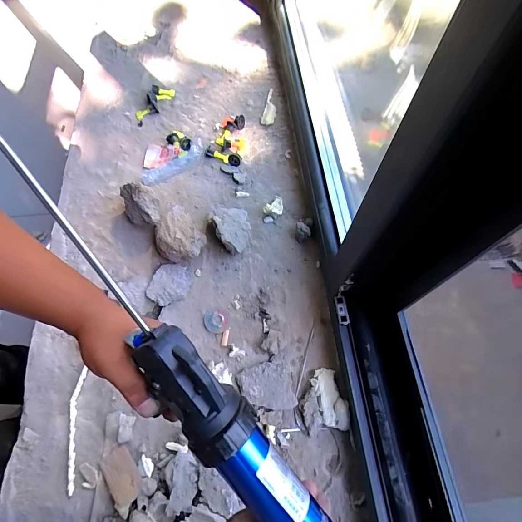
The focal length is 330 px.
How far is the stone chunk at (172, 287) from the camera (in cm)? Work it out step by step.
Opposite edges: (180, 264), (159, 306)
Actual span ≈ 9.3 cm
Span in pixels = √((180 - 159)² + (306 - 264)²) = 47 px
Distance from the camera = focal length · actual span / span in pixels = 330 · 9.3 / 47 = 65.3 cm
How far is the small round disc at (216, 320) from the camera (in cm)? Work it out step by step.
Opposite edges: (214, 310), (214, 334)
Actual span ≈ 4.6 cm
Span in pixels = 334 - 310 = 24 px
Distance from the camera = focal length · actual span / span in pixels = 330 · 4.6 / 24 = 63.2 cm
